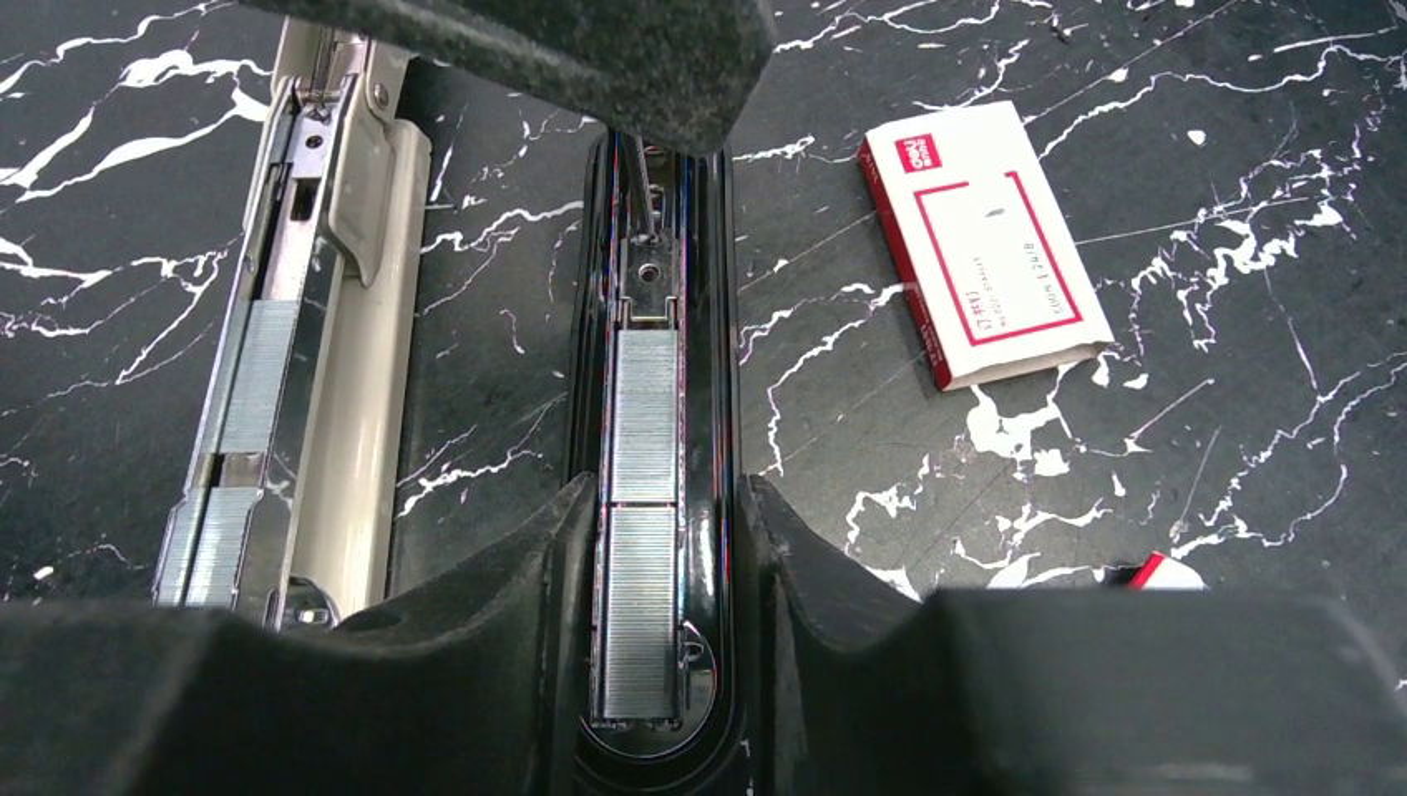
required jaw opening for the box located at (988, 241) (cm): 4.1
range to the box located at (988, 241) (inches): 6.7
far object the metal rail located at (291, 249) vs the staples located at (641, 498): metal rail
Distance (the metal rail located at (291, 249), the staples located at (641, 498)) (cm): 9.7
